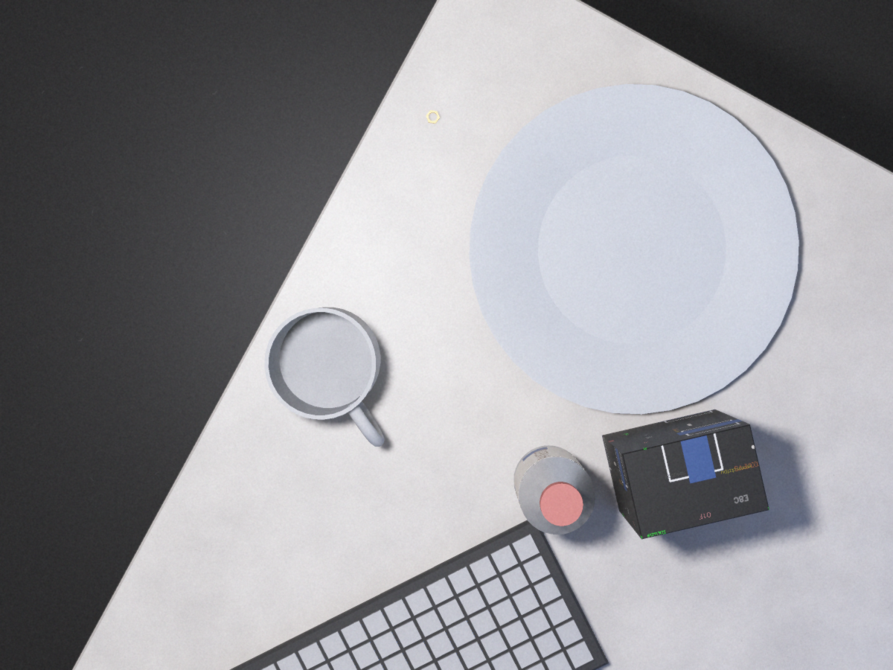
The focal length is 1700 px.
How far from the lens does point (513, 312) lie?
1.341m

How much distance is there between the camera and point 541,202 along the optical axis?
1346 millimetres

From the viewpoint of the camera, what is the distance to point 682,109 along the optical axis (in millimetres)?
1334

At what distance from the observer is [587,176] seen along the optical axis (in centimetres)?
134.7

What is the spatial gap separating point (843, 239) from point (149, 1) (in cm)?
98.6

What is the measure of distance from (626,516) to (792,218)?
10.63 inches

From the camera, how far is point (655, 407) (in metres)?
1.338

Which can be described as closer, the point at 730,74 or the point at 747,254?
the point at 747,254

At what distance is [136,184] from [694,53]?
67.8cm

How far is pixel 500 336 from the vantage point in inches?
52.62

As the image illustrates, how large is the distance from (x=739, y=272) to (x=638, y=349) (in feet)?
0.329

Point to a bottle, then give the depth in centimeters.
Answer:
(554, 490), 119.9 centimeters

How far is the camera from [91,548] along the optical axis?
2020mm

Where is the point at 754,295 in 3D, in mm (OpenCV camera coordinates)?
(243, -31, 1341)

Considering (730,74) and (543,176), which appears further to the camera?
(730,74)

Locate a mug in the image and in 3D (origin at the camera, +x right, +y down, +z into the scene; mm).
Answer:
(325, 366), at (-96, 25, 1351)

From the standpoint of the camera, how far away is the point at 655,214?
134.8 centimetres

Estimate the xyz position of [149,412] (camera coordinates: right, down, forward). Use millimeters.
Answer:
(-352, 92, 2016)
